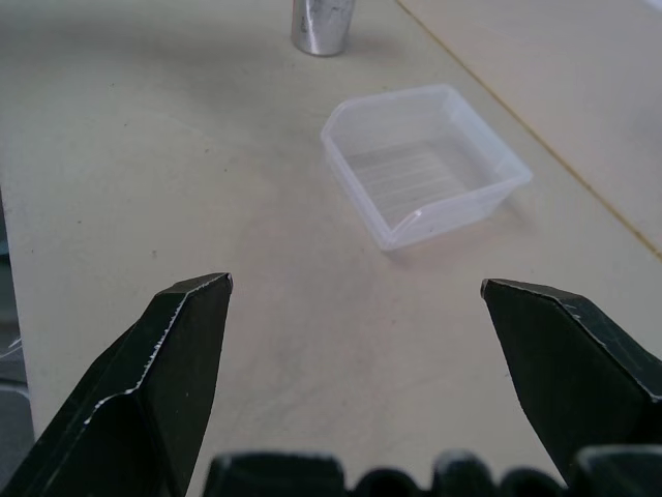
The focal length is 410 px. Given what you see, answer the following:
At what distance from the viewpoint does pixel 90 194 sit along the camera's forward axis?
0.818ft

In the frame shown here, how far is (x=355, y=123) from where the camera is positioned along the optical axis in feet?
0.939

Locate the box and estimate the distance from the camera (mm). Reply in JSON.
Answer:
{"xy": [424, 166], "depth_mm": 309}

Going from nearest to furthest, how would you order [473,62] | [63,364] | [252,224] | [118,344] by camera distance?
[118,344]
[63,364]
[252,224]
[473,62]

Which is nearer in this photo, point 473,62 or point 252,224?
point 252,224

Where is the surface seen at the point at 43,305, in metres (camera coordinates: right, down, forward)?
(-0.144, 0.029, 0.207)

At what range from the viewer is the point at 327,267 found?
24.7 centimetres

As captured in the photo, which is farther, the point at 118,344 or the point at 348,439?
the point at 348,439

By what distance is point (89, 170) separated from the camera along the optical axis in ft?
0.849

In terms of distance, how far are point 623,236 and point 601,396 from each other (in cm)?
29.8

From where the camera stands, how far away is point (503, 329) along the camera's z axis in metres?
0.095

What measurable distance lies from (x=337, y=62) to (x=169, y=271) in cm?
25.1

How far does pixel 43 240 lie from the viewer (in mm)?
227

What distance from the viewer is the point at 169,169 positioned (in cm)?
27.0

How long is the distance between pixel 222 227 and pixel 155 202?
4.6 centimetres

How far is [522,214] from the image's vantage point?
0.975 ft

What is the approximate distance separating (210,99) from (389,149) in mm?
143

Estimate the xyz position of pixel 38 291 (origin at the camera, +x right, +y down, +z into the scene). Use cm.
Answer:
(-14.9, 2.2, 21.0)
